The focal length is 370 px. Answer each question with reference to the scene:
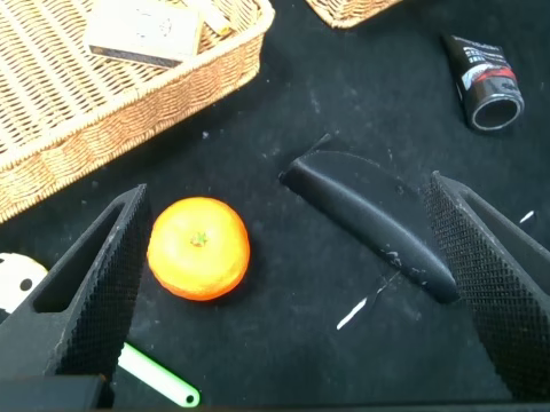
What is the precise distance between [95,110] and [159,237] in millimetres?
99

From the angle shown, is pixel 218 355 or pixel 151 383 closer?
pixel 151 383

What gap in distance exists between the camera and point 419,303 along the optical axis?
1.048 ft

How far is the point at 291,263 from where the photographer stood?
0.309 metres

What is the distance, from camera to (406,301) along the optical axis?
0.318 meters

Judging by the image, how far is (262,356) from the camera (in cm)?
28.0

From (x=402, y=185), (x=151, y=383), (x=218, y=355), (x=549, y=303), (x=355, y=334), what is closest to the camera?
(x=549, y=303)

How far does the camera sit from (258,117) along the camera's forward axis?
350mm

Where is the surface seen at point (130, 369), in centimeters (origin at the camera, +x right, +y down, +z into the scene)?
(-10.1, 11.4, 25.3)

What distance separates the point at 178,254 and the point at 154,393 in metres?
0.103

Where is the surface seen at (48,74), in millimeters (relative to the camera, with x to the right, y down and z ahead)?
(-198, -115, 312)

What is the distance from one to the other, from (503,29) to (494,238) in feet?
1.574

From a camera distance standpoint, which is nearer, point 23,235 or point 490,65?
point 23,235

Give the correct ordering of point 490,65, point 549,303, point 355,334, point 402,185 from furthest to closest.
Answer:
1. point 490,65
2. point 402,185
3. point 355,334
4. point 549,303

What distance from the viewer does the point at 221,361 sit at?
0.273 m

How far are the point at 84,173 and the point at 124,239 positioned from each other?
23.5 cm

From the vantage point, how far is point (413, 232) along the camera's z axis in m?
0.299

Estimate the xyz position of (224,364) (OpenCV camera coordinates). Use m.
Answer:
(-0.038, 0.118, 0.273)

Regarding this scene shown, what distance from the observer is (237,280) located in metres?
0.261

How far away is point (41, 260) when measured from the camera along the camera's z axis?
0.272 metres

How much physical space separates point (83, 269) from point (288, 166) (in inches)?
10.50

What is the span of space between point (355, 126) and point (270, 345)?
0.220 metres
